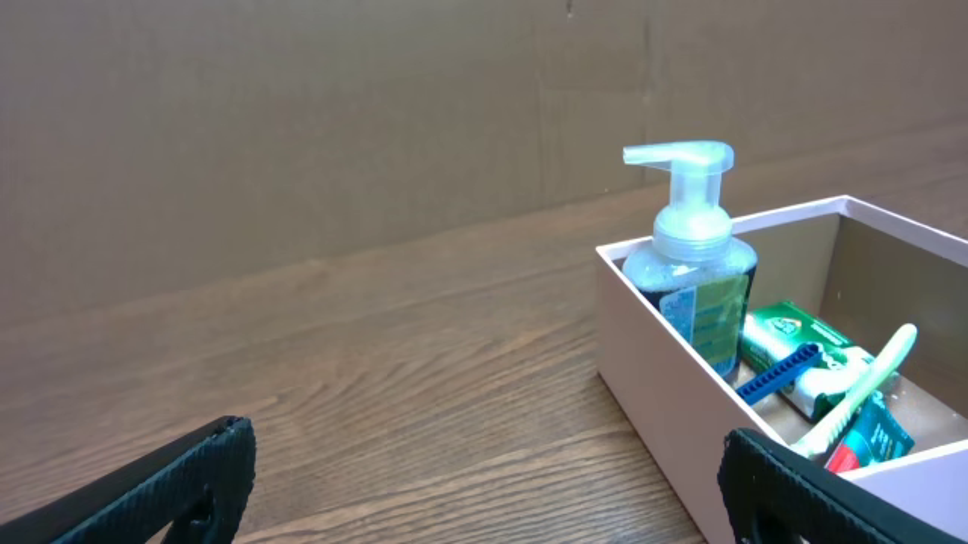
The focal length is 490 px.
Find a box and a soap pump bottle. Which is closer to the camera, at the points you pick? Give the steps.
Box: at (868, 269), depth ≈ 33.0 cm
Soap pump bottle: at (690, 269), depth ≈ 27.8 cm
Comparison: 27.8 < 33.0
Closer: soap pump bottle
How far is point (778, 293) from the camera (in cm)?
36.4
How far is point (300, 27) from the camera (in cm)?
49.7
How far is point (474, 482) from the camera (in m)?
0.295
